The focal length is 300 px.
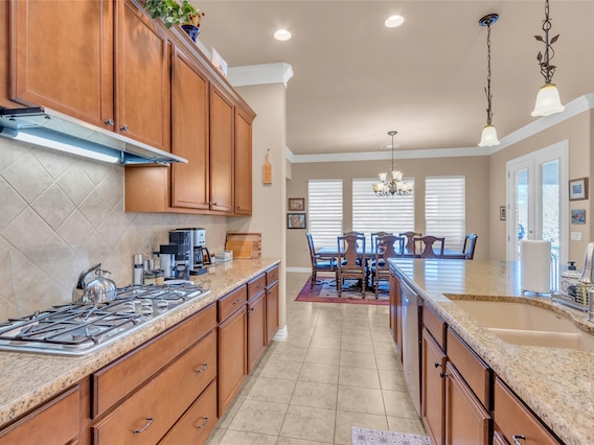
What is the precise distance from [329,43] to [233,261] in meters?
2.29

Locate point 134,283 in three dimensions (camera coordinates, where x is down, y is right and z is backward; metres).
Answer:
(0.39, -1.03, -1.88)

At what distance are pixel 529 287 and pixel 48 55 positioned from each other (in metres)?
2.41

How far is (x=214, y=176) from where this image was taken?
2.47 meters

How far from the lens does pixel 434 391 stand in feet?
5.12

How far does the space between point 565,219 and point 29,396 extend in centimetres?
592

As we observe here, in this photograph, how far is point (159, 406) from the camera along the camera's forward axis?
122 cm

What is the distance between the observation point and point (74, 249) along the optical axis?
1.52 metres

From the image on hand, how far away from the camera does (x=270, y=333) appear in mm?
2874

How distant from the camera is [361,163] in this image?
7.40m

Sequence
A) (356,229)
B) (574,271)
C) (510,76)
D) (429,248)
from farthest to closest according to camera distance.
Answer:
(356,229)
(429,248)
(510,76)
(574,271)

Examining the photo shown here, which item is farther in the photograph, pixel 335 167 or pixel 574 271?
pixel 335 167

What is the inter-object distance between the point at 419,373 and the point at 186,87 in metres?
2.39

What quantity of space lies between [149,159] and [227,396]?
1552 millimetres

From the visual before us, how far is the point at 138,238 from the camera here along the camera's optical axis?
6.58 ft

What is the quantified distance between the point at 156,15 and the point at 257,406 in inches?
98.7

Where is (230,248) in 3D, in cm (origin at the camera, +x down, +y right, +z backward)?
(28, -73, -330)

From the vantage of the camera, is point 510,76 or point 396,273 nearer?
point 396,273

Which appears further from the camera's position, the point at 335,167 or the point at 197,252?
the point at 335,167

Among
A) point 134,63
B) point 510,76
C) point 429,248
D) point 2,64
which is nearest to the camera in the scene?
point 2,64

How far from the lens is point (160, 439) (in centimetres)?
123

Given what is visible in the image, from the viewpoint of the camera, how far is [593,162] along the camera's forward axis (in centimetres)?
400

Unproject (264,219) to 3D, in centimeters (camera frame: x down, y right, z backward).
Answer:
(-3, -37, -334)
